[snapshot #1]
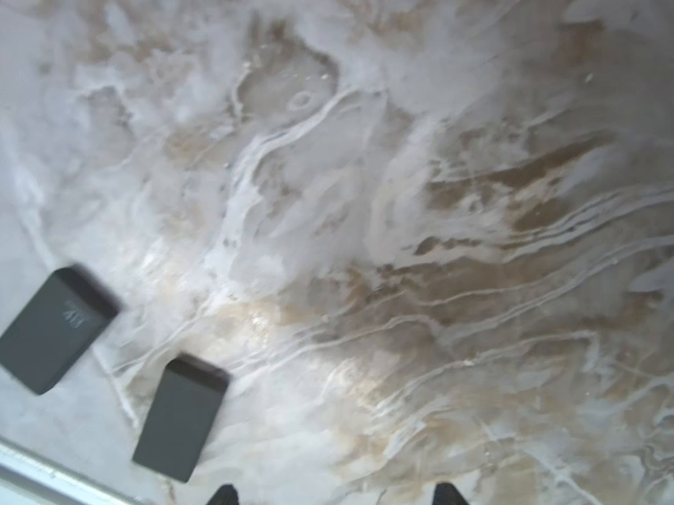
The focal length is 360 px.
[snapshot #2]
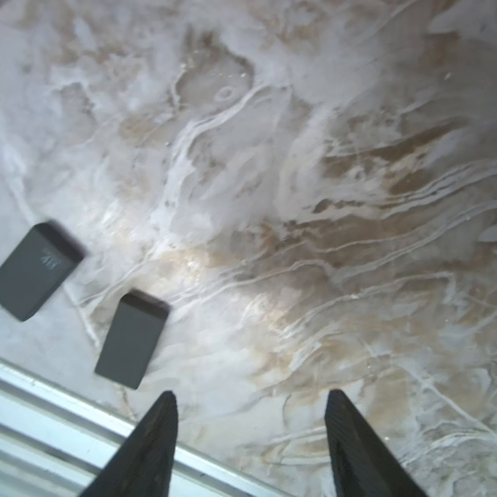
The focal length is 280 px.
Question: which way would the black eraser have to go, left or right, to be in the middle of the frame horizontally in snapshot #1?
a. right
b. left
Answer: a

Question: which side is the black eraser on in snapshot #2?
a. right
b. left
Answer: b

